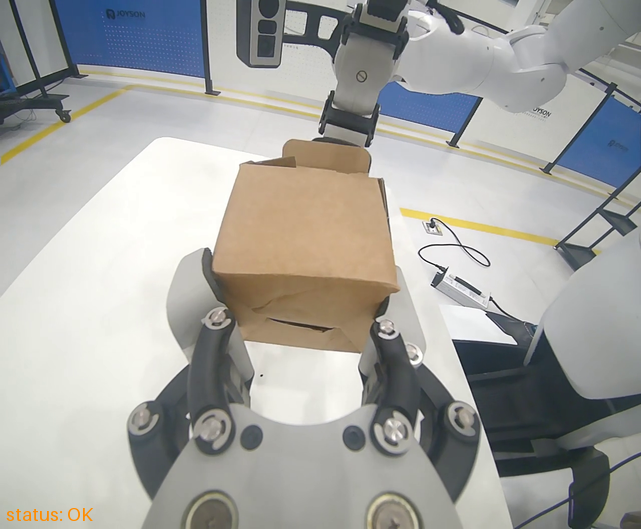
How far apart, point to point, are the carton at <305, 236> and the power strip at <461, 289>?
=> Approximately 1347 millimeters.
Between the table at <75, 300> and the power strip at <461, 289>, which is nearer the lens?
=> The table, by the look of it.
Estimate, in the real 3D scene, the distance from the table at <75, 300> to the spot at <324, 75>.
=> Estimated: 2933 millimeters.
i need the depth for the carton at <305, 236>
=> I'd say 103 millimeters.
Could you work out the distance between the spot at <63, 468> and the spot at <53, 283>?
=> About 213 millimeters.
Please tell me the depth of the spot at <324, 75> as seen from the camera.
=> 2361 millimeters from the camera.
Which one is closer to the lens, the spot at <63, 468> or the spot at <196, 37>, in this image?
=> The spot at <63, 468> is nearer.
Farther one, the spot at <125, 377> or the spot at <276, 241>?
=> The spot at <125, 377> is the farther one.
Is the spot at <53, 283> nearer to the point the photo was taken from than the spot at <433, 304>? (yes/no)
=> yes
